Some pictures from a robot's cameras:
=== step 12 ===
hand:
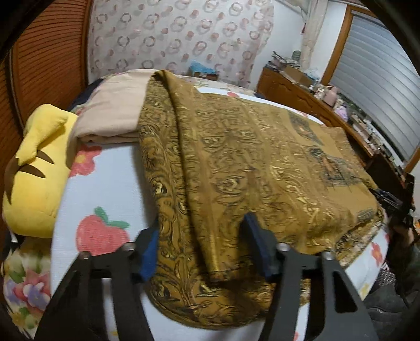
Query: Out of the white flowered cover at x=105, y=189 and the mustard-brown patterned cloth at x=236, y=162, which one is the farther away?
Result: The mustard-brown patterned cloth.
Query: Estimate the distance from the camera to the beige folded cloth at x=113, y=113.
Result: About 0.164 m.
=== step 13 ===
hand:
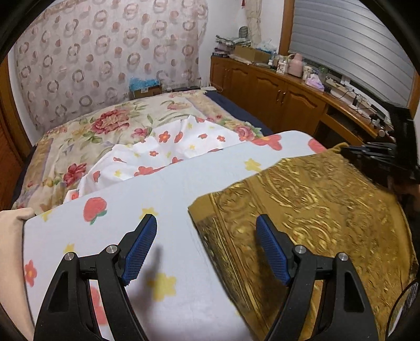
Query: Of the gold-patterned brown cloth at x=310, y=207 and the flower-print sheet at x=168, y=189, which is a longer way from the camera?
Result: The flower-print sheet.
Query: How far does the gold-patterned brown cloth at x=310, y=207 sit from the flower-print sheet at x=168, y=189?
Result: About 0.150 m.
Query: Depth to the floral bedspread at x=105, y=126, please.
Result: About 0.767 m.
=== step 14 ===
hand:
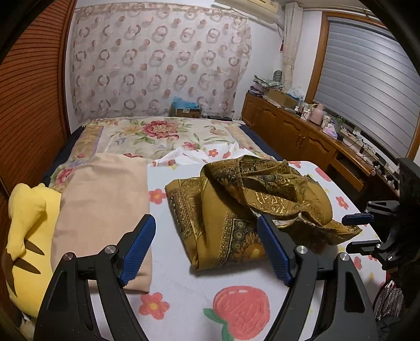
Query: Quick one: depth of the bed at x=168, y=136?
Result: About 1.012 m.
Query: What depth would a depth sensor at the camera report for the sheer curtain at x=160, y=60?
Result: About 1.443 m.
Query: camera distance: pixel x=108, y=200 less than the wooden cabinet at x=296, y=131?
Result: Yes.
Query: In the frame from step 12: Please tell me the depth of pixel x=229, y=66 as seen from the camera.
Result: About 1.742 m.
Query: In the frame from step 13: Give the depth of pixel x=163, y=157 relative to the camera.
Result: About 0.547 m.
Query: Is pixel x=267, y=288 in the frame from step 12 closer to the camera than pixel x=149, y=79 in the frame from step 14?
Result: Yes.
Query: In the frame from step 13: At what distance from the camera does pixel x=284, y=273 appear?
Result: About 0.061 m.
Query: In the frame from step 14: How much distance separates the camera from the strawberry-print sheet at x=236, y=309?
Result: About 0.138 m.
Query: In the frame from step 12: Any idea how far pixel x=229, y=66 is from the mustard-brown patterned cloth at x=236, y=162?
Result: About 2.135 m.
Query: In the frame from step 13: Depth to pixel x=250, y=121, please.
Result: About 0.850 m.
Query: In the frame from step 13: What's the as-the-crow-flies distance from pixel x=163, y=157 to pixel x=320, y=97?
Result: About 1.093 m.
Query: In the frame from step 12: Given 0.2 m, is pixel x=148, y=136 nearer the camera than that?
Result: Yes.
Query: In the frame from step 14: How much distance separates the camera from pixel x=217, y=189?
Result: About 0.211 m.
